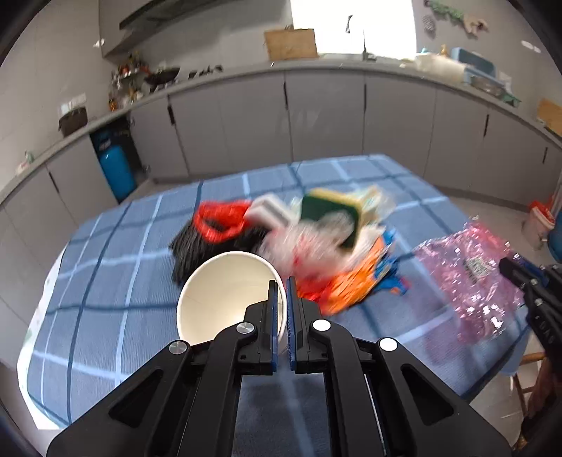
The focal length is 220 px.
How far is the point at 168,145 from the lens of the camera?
139.3cm

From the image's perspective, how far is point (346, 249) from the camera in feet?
0.764

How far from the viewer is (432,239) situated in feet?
0.926

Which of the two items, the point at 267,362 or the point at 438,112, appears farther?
the point at 438,112

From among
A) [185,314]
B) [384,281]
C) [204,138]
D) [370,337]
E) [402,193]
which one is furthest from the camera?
[204,138]

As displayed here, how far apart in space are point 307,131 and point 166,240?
1.055m

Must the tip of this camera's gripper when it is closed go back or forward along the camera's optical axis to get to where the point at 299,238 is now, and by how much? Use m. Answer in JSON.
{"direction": "forward", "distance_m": 0.071}

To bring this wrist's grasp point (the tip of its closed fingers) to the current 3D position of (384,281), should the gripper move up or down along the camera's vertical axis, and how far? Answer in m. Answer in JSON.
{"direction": "down", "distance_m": 0.026}

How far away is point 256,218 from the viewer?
0.256 m

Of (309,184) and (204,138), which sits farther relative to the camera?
(204,138)

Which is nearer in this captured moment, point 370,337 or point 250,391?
point 250,391

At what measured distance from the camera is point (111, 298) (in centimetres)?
25.4

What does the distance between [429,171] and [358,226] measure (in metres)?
1.271

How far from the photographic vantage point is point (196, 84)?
1.051m

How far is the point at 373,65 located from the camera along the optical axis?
78.0 centimetres

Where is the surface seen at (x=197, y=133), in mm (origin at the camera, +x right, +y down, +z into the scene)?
(-548, -655, 1293)

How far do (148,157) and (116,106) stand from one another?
31.13 inches

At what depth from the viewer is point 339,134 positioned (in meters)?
1.111

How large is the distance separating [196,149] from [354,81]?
1115 mm

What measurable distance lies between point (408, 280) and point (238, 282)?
223 mm

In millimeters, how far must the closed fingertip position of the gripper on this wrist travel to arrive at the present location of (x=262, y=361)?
68

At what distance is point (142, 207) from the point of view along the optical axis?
445 mm

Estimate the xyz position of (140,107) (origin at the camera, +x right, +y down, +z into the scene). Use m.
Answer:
(-1.041, -0.931, 1.190)

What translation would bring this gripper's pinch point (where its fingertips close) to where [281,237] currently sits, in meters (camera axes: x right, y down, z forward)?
(0.003, -0.028, 0.085)

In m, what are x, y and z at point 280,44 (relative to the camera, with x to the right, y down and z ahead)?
(0.009, -1.275, 1.084)

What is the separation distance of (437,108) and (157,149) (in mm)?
1924

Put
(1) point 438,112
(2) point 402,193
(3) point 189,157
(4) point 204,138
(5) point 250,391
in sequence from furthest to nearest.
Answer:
1. (3) point 189,157
2. (4) point 204,138
3. (1) point 438,112
4. (2) point 402,193
5. (5) point 250,391
